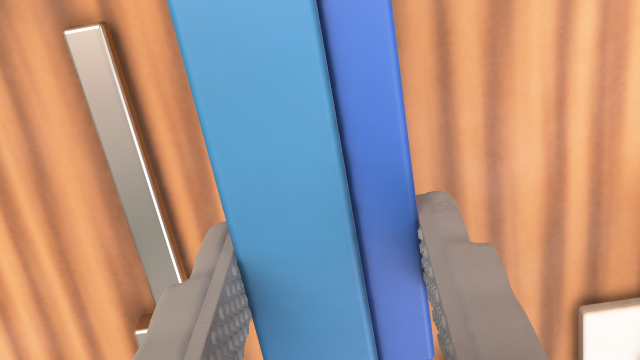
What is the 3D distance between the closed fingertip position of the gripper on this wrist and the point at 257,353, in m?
0.143

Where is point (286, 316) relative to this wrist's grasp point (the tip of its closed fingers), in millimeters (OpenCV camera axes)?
(-12, 19, -13)

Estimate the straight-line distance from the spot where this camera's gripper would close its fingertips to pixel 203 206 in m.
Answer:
0.105

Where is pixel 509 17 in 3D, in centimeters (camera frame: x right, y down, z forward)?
(7.1, -6.1, 22.3)

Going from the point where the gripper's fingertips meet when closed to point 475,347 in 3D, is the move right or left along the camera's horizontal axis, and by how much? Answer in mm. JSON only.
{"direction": "right", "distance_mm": 22}

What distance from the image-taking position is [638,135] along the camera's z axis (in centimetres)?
24.2

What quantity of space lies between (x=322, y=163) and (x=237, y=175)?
20mm

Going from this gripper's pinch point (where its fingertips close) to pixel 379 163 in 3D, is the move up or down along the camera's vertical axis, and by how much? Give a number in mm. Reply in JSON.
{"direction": "up", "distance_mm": 20}

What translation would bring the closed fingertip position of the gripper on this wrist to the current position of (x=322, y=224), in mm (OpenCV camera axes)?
(-3, -6, -24)

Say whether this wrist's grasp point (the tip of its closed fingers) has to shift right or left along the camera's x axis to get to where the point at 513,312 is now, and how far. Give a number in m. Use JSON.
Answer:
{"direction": "right", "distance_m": 0.031}

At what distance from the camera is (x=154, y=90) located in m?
0.234

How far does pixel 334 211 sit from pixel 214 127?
1.32 inches

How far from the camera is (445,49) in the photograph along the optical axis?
0.748 ft

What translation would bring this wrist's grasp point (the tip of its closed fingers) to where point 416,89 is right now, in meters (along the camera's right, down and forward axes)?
(0.034, -0.052, 0.070)

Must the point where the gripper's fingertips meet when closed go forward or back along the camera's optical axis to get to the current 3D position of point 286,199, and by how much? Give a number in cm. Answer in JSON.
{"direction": "back", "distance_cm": 2.6}

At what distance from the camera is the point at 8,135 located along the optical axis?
24.1cm

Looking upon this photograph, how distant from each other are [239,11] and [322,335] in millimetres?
83

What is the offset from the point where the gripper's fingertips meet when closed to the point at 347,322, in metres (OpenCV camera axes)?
(0.003, 0.020, -0.013)

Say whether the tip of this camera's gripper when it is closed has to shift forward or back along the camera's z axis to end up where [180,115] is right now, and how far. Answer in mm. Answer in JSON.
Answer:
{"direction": "forward", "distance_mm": 74}

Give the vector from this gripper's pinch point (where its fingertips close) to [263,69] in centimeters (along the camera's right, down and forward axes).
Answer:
(-1.6, -3.9, -3.8)
